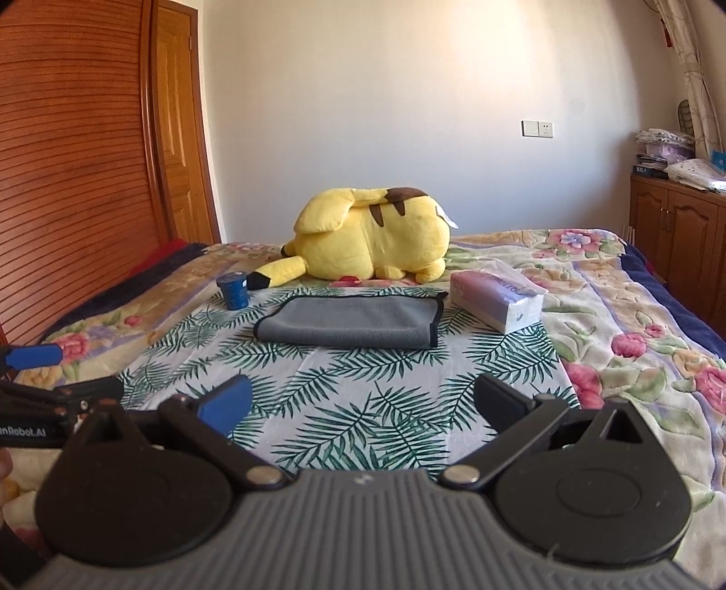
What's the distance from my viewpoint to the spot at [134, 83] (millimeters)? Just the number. 718
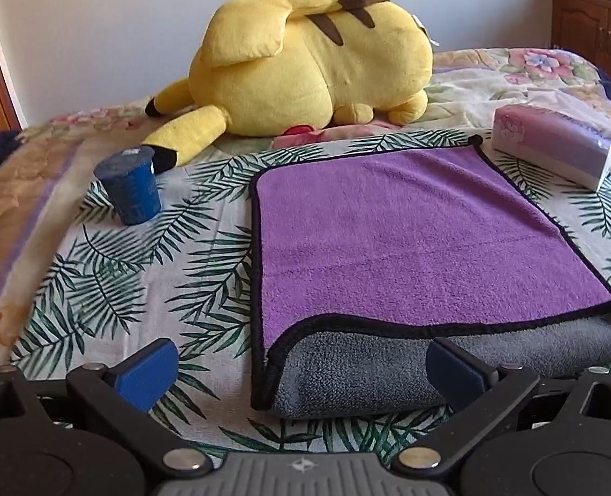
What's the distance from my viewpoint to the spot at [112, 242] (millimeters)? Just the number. 374
